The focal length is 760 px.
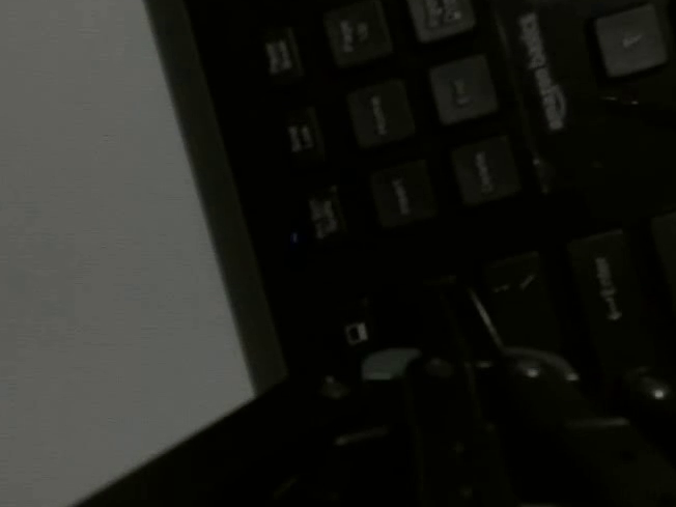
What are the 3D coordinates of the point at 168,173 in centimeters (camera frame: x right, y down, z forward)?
(-4.5, -2.1, 19.9)

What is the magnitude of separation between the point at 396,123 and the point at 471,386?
0.241ft

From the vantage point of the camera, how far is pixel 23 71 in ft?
0.66

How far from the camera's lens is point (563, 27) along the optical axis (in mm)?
174

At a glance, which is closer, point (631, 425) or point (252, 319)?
point (631, 425)

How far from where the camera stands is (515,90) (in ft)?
0.58

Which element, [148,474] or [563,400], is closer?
[148,474]

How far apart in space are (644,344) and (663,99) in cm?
5.5

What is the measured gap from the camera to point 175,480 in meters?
0.10

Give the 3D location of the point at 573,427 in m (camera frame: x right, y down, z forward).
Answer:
(0.032, 0.024, 0.104)

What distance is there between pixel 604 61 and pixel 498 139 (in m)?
0.03

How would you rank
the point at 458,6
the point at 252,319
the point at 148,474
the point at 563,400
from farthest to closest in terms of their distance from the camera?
1. the point at 252,319
2. the point at 458,6
3. the point at 563,400
4. the point at 148,474

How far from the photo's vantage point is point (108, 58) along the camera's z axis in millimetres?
200

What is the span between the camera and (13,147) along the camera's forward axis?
0.20 meters

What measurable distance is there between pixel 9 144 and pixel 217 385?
3.42 inches

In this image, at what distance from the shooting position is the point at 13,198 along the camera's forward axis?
204mm

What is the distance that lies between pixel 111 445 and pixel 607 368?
12.9 cm

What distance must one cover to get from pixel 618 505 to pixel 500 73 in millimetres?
112

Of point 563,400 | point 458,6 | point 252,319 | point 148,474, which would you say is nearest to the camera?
point 148,474

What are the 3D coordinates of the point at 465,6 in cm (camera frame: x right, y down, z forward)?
(2.8, -5.6, 17.4)

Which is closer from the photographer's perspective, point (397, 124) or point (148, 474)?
point (148, 474)

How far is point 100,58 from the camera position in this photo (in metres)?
0.20

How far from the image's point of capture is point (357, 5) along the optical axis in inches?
6.94
